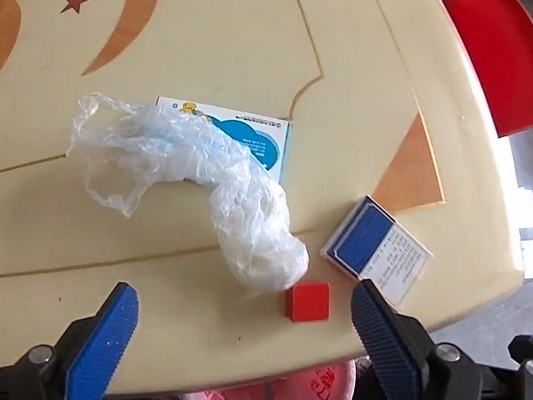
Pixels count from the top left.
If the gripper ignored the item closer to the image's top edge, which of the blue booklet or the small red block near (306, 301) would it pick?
the small red block

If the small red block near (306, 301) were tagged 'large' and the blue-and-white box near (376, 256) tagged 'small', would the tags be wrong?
yes

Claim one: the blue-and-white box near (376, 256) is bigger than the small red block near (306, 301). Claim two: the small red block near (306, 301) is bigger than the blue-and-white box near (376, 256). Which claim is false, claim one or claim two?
claim two

